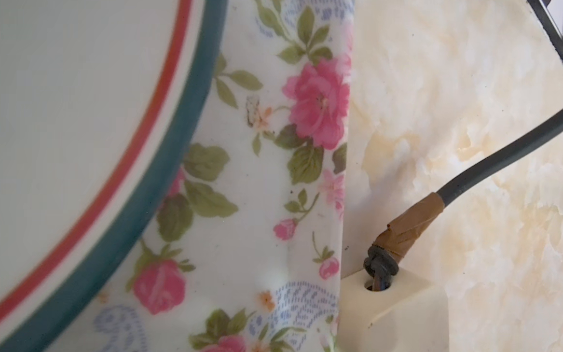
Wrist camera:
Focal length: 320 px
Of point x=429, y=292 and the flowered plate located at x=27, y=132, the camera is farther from point x=429, y=292.
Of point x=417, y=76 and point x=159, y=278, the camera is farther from point x=417, y=76.
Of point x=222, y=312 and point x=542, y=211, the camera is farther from point x=542, y=211.
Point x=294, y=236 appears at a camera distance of 10.5 centimeters.
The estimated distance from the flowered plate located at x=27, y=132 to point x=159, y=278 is 4.1 centimeters.
